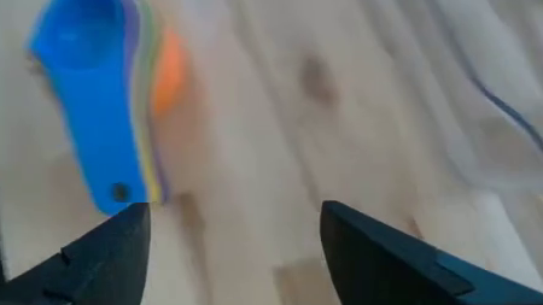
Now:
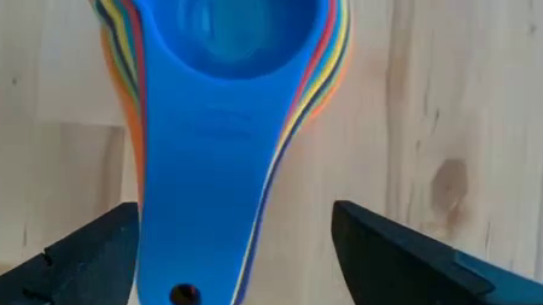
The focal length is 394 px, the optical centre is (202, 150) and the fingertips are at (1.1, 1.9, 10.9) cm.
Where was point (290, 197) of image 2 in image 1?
[206, 122]
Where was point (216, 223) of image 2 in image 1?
[114, 140]
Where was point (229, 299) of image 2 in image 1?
[145, 183]
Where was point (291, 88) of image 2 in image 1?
[122, 55]
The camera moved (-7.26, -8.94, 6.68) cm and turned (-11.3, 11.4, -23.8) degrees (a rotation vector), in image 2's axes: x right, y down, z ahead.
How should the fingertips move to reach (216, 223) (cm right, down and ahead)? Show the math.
In image 1: (114, 140)
Lens distortion: small
Corrected for the turn = (114, 140) rotated by (11.3, -11.4, 23.8) degrees = (54, 4)
Parallax in y = 4 - 223 = -219 px
Pixels from centre = 4 - 150 = -146 px
Depth = (focal length × move down - pixels from centre × move ahead) / parallax = (394 × (-8.94) - (-146) × 6.68) / (-219) = (-3522.36 - (-975.28)) / (-219) = -2547.08 / (-219) = 11.6 cm
Right of the camera = (x - centre x) × depth / focal length = (216 - 202) × 11.6 / 394 = 0.4 cm
Down from the camera = (y - centre y) × depth / focal length = (223 - 150) × 11.6 / 394 = 2.1 cm
From the fingertips = (right, down, depth) - fingertips = (0.4, 2.1, 11.6) - (1.1, 1.9, 10.9) = (-0.7, 0.2, 0.7) cm
Between the fingers? maybe
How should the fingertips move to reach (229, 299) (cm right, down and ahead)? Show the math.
In image 1: (145, 183)
Lens distortion: small
Corrected for the turn = (145, 183) rotated by (11.3, -11.4, 23.8) degrees = (70, 62)
Parallax in y = 62 - 299 = -237 px
Pixels from centre = 62 - 150 = -88 px
Depth = (focal length × move down - pixels from centre × move ahead) / parallax = (394 × (-8.94) - (-88) × 6.68) / (-237) = (-3522.36 - (-587.84)) / (-237) = -2934.52 / (-237) = 12.4 cm
Right of the camera = (x - centre x) × depth / focal length = (229 - 202) × 12.4 / 394 = 0.8 cm
Down from the camera = (y - centre y) × depth / focal length = (299 - 150) × 12.4 / 394 = 4.7 cm
From the fingertips = (right, down, depth) - fingertips = (0.8, 4.7, 12.4) - (1.1, 1.9, 10.9) = (-0.3, 2.8, 1.5) cm
Between the fingers? no
